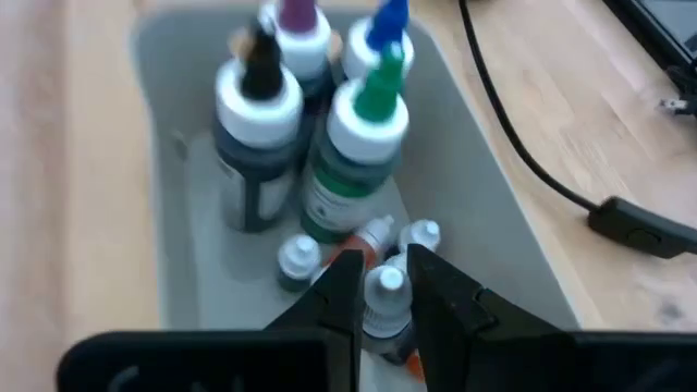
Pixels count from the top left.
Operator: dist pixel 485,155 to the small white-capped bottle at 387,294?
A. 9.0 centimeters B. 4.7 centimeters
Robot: A
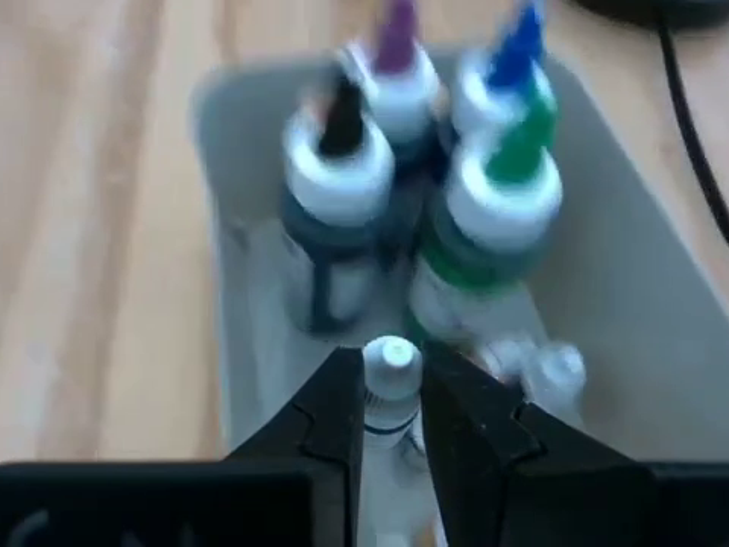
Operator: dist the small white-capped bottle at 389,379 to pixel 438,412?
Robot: 1.8 centimeters
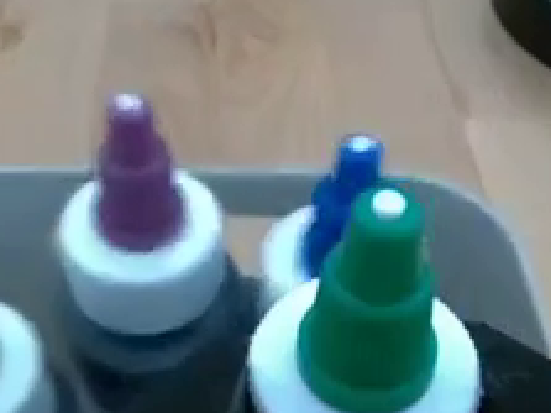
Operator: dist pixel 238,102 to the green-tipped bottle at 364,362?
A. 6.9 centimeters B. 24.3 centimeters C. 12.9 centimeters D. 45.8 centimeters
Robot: B
